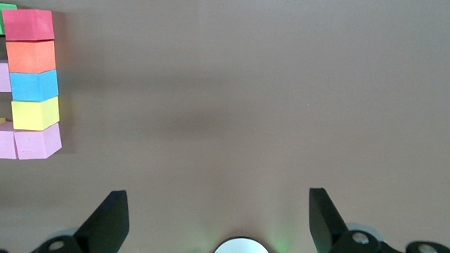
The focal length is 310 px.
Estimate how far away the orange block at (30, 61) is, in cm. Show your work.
True span ≈ 6.1 cm
Opposite edges: (30, 42), (31, 72)
Span in the image = √((31 - 30)² + (72 - 42)²) = 30 px
Distance from the camera = focal length · true span / span in the image = 310 · 6.1 / 30 = 63.0 cm
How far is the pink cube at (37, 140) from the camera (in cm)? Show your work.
True span ≈ 6.0 cm
Opposite edges: (36, 130), (41, 158)
Span in the image = √((41 - 36)² + (158 - 130)²) = 28 px
Distance from the camera = focal length · true span / span in the image = 310 · 6.0 / 28 = 66.4 cm
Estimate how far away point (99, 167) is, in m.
0.718
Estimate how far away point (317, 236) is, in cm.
13.6
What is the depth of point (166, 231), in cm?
74.7
